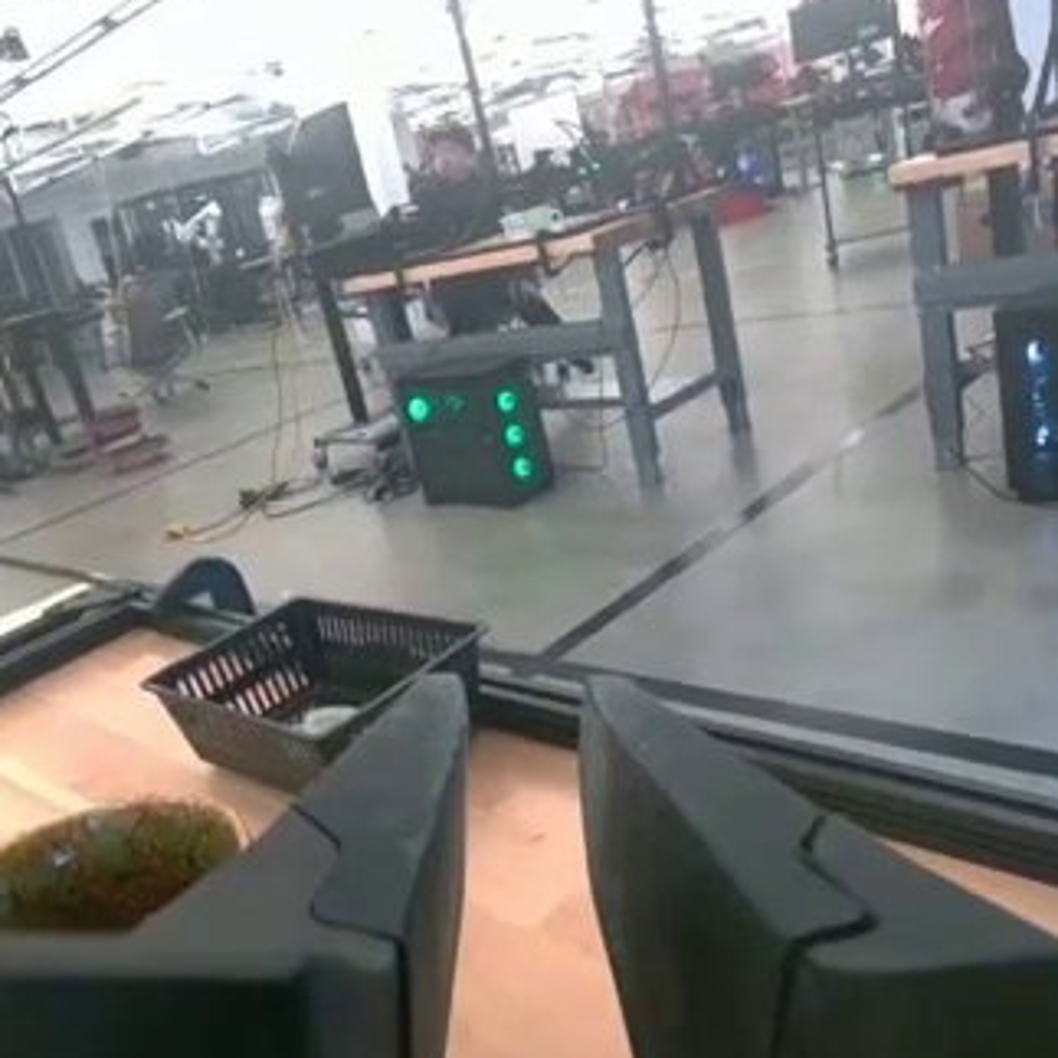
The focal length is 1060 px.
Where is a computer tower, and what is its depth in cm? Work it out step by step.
Pixel: (466, 404)
Edges: (458, 365), (492, 505)
Size in the image = sqrt((492 - 458)^2 + (505 - 365)^2) = 144 px
Real size: about 52.6 cm
Depth = focal length * real size / size in the image = 1060 * 52.6 / 144 = 387.2 cm
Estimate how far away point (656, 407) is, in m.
3.87
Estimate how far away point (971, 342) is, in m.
3.23
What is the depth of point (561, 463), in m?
4.12
